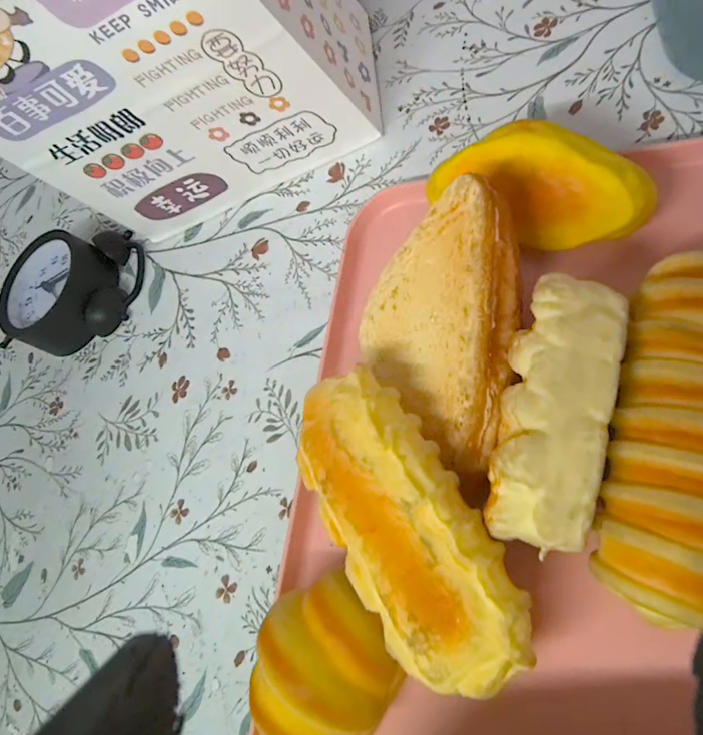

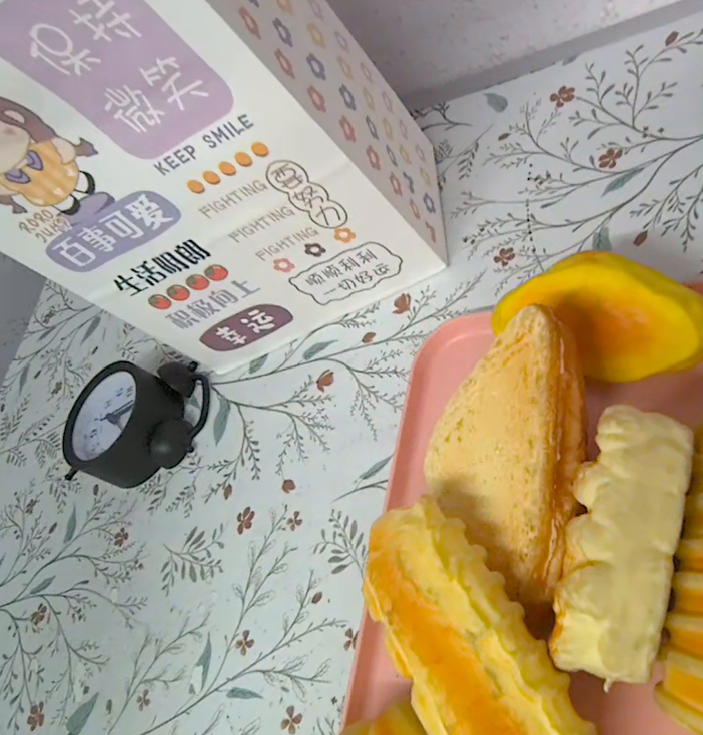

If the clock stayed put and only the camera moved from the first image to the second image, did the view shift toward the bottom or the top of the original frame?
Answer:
the top
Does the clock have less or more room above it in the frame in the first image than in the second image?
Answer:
less
